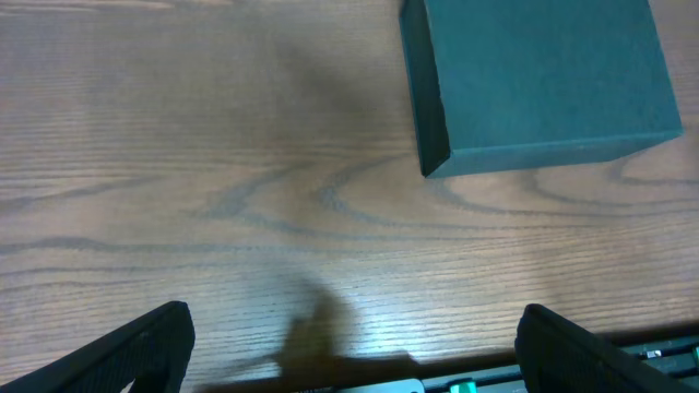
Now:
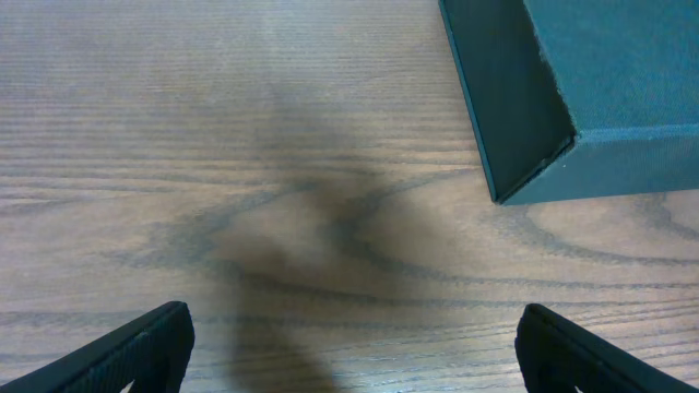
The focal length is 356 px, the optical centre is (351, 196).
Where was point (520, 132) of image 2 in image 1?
[433, 138]
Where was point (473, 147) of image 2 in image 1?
[413, 137]
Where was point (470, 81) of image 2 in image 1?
[414, 88]
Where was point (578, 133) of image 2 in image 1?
[451, 151]
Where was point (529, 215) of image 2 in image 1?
[445, 184]
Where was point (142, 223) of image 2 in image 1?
[201, 191]
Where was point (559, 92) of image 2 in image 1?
[446, 125]
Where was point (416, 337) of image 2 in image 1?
[368, 257]
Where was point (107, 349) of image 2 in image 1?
on the gripper
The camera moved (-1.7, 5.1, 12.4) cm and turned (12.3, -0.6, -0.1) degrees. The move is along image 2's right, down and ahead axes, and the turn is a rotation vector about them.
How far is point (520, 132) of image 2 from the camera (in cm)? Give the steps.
Same point in image 1: (433, 138)
Lens distortion: small
Corrected for the turn = (433, 138) rotated by (-12.3, 0.6, 0.1) degrees = (436, 215)
Shift in x = 436 - 520 = -84 px
Pixels from centre = 436 - 351 = 85 px
Depth = (focal length × move right - pixels from centre × move ahead) / shift = (356 × (-1.7) - 85 × 12.4) / (-84) = (-605.2 - 1054) / (-84) = -1659.2 / (-84) = 19.8 cm
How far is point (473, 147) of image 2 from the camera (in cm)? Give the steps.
Same point in image 1: (413, 137)
Lens distortion: small
Corrected for the turn = (413, 137) rotated by (-12.3, 0.6, 0.1) degrees = (416, 214)
Shift in y = 214 - 147 = 67 px
Pixels from centre = 214 - 196 = 18 px
Depth = (focal length × move down - pixels from centre × move ahead) / shift = (356 × 5.1 - 18 × 12.4) / 67 = (1815.6 - 223.2) / 67 = 1592.4 / 67 = 23.8 cm
